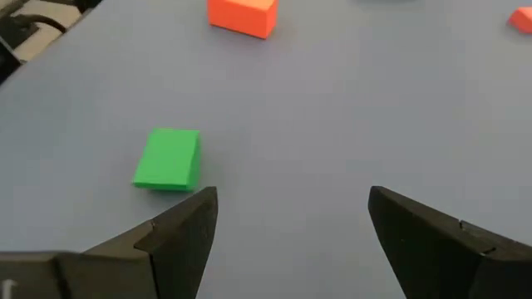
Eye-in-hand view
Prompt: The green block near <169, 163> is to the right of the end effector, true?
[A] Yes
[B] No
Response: B

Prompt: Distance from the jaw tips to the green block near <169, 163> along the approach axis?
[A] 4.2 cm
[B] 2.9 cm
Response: A

